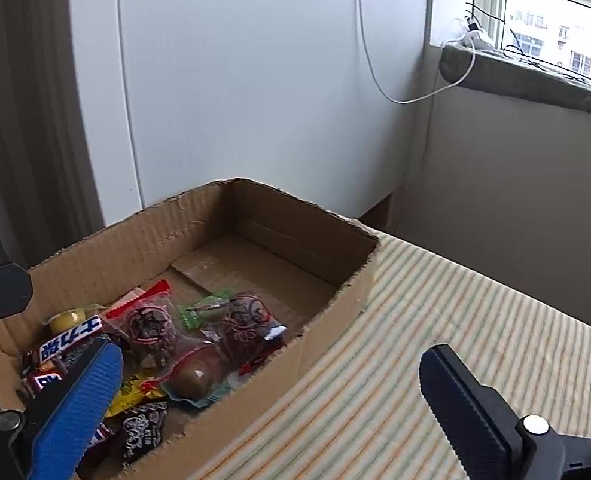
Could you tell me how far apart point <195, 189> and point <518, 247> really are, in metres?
0.655 m.
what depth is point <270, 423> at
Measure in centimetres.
20.4 cm.
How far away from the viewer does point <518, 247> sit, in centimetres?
66.4 cm.
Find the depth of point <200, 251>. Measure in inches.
13.2 in.
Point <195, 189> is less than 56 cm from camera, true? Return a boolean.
True
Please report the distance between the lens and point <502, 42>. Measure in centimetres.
107.1 cm.
